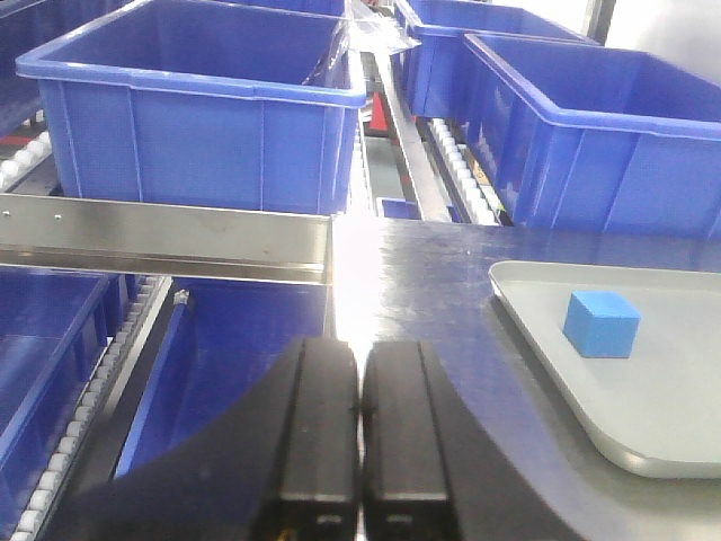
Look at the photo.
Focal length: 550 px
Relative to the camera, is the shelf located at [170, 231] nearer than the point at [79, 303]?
Yes.
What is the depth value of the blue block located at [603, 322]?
Approximately 383 millimetres.
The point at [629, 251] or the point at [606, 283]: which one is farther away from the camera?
The point at [629, 251].
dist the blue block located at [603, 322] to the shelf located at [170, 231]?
Approximately 460 millimetres.
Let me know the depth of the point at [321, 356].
Approximately 117 millimetres.
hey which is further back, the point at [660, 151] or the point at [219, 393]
The point at [219, 393].
